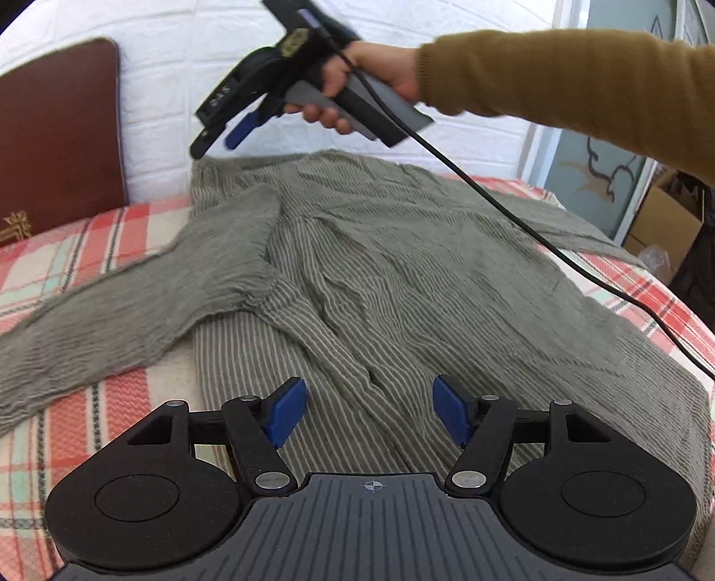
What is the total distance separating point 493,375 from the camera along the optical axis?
0.208 m

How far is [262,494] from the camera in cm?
5.6

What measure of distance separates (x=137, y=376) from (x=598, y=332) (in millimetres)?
385

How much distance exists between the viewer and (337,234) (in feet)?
1.010

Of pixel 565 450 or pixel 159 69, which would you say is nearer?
pixel 565 450

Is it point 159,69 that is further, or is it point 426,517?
point 159,69

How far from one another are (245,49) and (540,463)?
19.46 inches

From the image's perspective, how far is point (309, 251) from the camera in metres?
0.284

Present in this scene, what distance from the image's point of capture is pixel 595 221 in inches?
41.27

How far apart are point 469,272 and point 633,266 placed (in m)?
0.355

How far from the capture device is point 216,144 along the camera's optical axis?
0.389m

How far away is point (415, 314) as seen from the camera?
24.6cm

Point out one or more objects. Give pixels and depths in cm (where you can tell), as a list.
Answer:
- plaid-covered bed [67, 268]
- striped grey-green shirt [402, 277]: 28.2 cm

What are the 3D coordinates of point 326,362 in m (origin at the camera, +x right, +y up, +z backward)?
(-0.025, -0.035, -0.189)

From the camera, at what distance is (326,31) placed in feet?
0.590

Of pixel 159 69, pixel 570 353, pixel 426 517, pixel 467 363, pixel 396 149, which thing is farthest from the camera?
pixel 396 149

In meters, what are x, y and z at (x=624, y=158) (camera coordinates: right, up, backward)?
(0.957, 0.539, -0.896)
